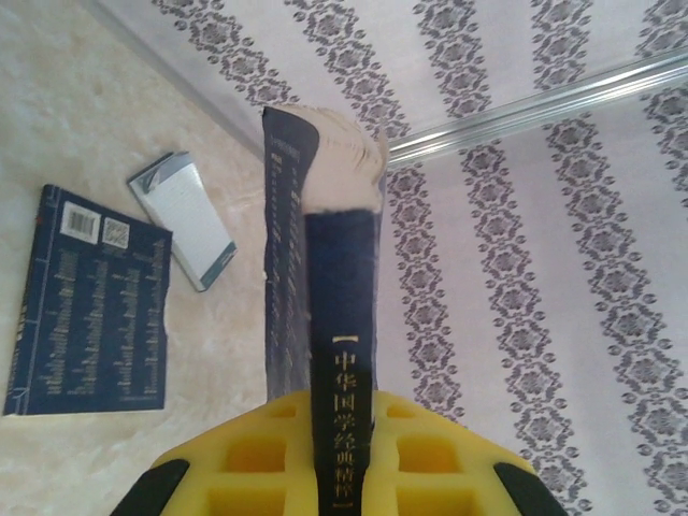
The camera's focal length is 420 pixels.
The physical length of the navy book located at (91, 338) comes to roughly 0.183 m.
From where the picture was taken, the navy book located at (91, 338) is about 0.357 m away.
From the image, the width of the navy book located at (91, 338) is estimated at 0.124 m.
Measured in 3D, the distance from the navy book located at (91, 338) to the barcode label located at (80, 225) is 0.100 m.
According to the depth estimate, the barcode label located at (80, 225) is 0.370 m from the camera.
